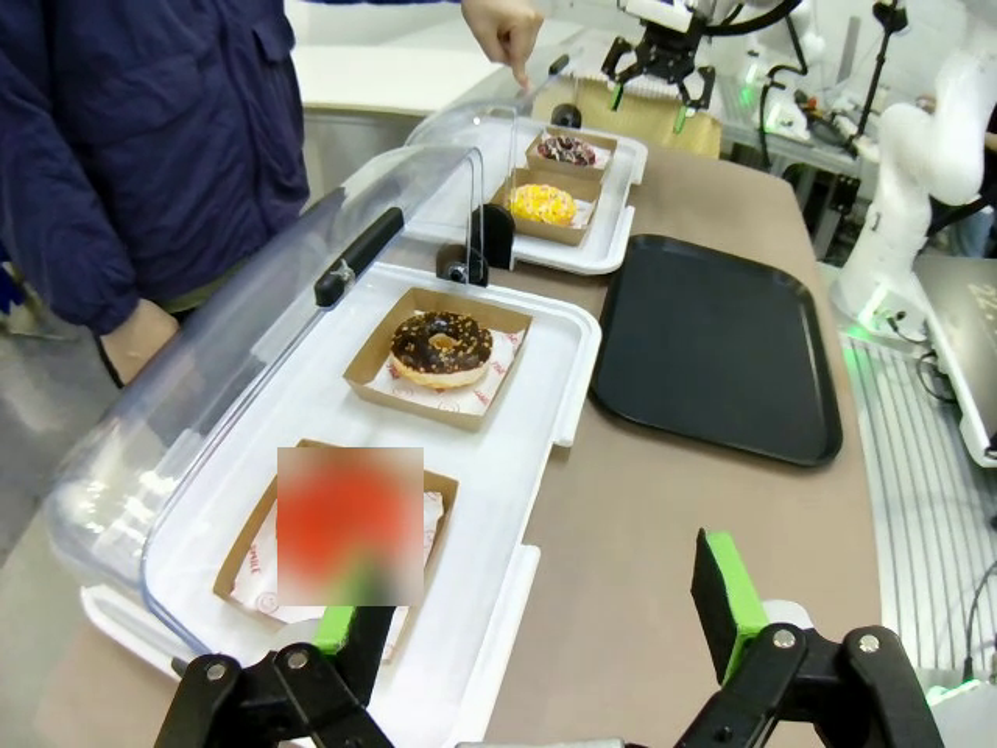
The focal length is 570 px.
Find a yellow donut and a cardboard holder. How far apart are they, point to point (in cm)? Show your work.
Yellow donut: pixel (546, 203), depth ~ 70.5 cm
Cardboard holder: pixel (368, 362), depth ~ 50.1 cm
Offset in the image plane ~ 27.9 cm
Depth offset = 70.5 - 50.1 = 20.4 cm
Straight-line distance = sqrt(offset in the image plane**2 + depth offset**2) = sqrt(27.9**2 + 20.4**2) = 34.6 cm
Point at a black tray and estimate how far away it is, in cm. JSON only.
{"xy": [711, 357], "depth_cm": 56.7}
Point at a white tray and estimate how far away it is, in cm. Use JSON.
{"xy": [496, 463], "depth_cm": 45.5}
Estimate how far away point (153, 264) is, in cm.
56.9
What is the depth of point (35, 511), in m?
1.253
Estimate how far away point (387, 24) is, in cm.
177.6
